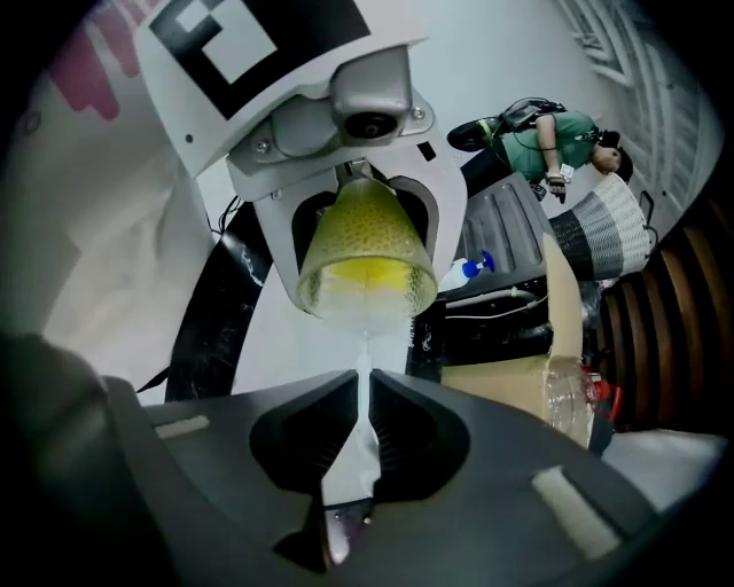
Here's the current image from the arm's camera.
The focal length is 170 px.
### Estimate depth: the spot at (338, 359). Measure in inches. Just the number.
11.3

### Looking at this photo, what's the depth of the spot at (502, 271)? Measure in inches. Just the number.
20.4

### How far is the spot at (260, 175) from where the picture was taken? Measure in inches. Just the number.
3.4

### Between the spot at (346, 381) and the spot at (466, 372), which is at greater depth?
spot at (466, 372)

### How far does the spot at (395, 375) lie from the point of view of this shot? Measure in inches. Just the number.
3.2

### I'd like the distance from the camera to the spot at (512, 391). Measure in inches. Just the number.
8.9

